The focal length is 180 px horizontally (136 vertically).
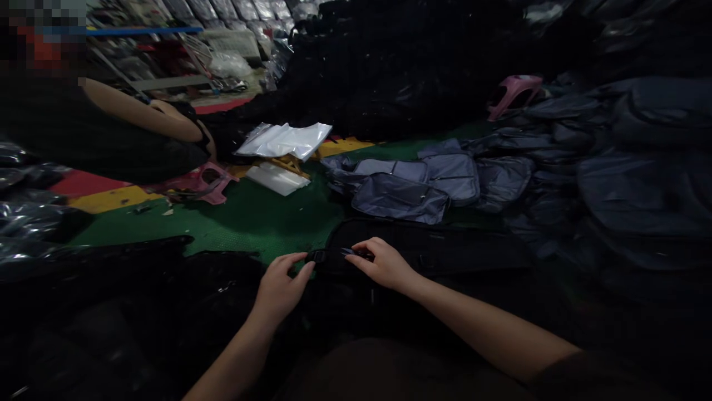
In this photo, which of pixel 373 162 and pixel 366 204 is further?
pixel 373 162

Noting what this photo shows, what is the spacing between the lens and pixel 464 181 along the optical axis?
1054 millimetres

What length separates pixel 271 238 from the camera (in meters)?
0.984

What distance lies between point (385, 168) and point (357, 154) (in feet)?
1.294

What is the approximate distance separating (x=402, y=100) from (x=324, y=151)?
2.644 feet

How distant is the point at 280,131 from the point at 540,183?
164.9 cm

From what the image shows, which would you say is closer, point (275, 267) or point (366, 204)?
point (275, 267)

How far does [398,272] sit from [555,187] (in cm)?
117.4

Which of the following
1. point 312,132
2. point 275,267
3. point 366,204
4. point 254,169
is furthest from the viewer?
point 254,169

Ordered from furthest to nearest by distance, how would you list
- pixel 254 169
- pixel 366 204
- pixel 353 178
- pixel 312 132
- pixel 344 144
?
pixel 344 144
pixel 254 169
pixel 312 132
pixel 353 178
pixel 366 204

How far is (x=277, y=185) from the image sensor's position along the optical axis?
1219mm

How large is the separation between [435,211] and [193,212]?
4.869ft

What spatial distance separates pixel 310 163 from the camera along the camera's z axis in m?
1.401

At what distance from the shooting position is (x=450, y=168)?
110.3 cm

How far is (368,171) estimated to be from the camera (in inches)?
44.75

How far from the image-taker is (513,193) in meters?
0.941

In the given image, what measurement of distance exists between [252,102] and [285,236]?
1.476m

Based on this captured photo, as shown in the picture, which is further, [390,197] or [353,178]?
[353,178]

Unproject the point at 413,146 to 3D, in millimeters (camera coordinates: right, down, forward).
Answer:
(433, -608, 1445)

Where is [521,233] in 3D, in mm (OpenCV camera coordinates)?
(861, 220, 942)

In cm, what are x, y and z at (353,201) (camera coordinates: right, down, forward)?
(-3.8, -1.0, 92.8)

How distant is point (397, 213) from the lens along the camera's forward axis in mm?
912

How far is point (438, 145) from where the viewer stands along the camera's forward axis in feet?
4.624
